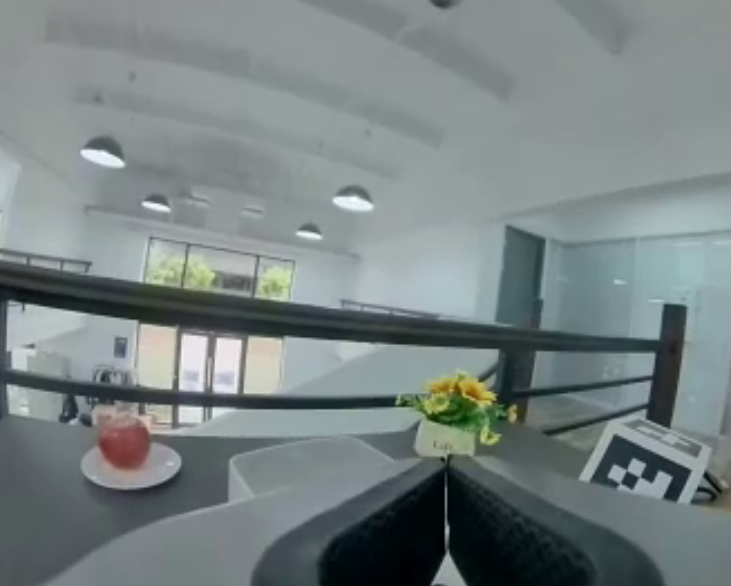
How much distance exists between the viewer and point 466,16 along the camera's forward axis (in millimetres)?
2633

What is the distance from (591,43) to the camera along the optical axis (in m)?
2.344

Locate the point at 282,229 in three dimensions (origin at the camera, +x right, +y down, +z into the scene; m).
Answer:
(-1.821, -1.373, 7.442)

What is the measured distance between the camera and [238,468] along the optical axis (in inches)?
16.44

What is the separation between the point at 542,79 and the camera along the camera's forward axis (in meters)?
3.151

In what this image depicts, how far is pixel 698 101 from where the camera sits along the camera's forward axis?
1633 mm

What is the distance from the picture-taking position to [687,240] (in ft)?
10.064

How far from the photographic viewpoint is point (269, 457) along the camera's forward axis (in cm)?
45.2

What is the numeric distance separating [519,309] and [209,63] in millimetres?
5572

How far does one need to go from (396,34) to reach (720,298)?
482.7 centimetres

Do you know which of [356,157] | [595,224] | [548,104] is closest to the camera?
[548,104]

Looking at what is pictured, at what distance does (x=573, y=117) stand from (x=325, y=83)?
323.7 centimetres

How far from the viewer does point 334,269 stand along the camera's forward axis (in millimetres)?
7723

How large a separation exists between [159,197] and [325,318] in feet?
23.168

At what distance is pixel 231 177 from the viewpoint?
695.1 cm

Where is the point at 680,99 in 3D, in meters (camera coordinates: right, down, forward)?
(2.507, -1.657, 1.781)

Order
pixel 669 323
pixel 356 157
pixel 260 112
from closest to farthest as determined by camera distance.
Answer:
pixel 669 323 < pixel 260 112 < pixel 356 157

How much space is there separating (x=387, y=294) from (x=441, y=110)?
3469 millimetres

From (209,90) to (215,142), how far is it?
1.353 meters

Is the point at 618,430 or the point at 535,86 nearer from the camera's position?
the point at 618,430

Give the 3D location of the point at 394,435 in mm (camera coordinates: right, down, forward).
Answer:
(60, 339, 776)

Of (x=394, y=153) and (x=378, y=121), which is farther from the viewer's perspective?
(x=394, y=153)

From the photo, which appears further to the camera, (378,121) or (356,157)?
(356,157)
